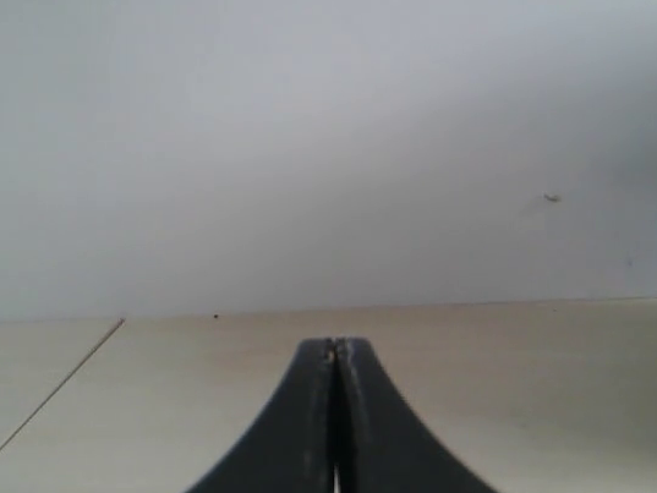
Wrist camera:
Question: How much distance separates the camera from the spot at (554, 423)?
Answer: The camera is 19.4 inches from the spot at (554, 423).

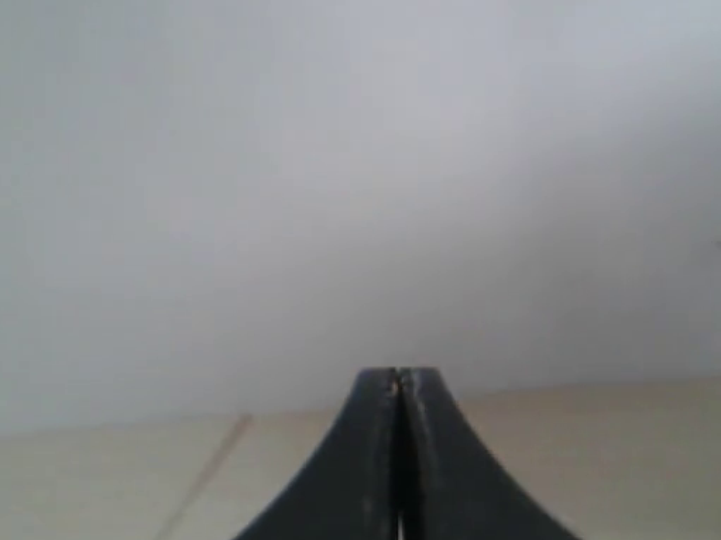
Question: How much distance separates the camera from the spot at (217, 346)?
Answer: The camera is 31.0 inches from the spot at (217, 346).

